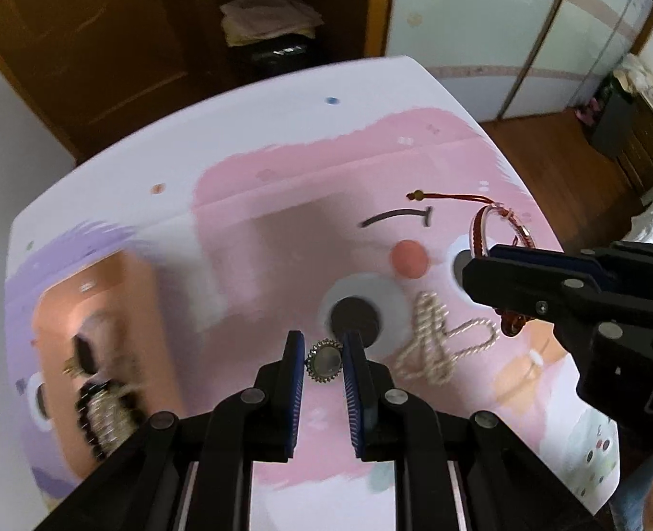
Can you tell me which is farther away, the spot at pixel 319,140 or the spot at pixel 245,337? spot at pixel 319,140
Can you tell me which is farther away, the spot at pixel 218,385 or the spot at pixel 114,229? spot at pixel 114,229
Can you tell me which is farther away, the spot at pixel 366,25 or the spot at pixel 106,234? spot at pixel 366,25
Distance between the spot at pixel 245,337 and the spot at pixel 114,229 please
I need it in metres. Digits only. 0.181
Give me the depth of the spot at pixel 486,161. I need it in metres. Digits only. 0.267
